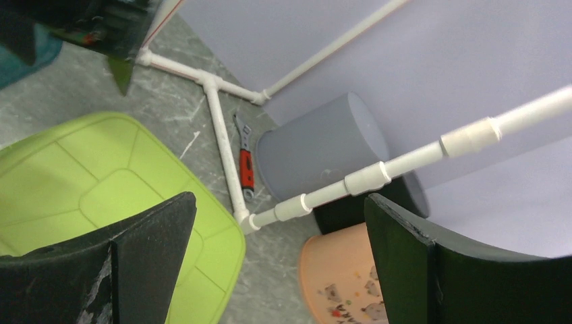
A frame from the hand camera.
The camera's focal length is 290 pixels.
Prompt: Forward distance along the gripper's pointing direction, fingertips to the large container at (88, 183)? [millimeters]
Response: 116 millimeters

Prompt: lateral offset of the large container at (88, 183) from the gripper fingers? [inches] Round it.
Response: left by 9 inches

